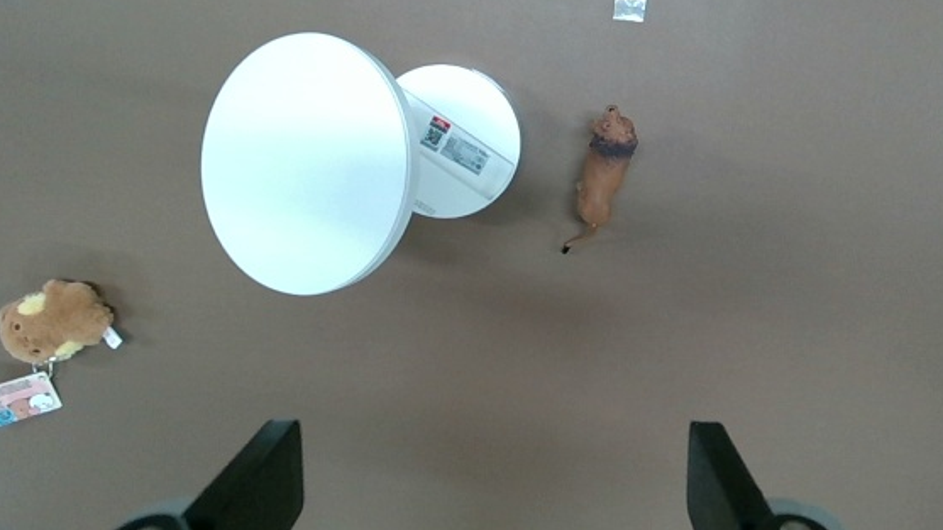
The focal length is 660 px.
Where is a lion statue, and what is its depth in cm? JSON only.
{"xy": [603, 170], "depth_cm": 47.6}
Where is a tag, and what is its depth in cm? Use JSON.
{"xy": [22, 400], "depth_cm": 57.5}
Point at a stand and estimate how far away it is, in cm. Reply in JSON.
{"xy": [449, 124], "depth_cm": 50.0}
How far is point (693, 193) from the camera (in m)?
0.537
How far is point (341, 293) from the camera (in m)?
0.557
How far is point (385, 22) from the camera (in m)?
0.513
